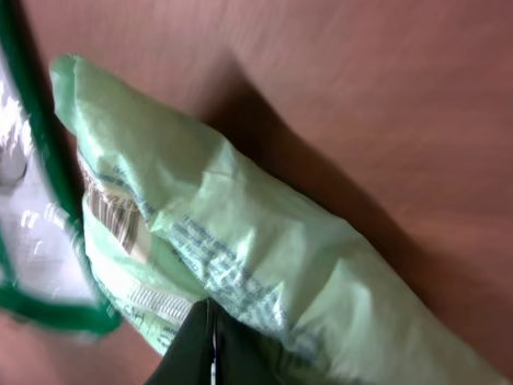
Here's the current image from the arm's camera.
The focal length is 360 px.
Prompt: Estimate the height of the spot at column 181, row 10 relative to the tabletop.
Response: Its height is 0 millimetres.

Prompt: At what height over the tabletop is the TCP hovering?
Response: The drop is 20 millimetres.

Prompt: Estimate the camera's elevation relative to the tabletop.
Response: It's 80 millimetres up.

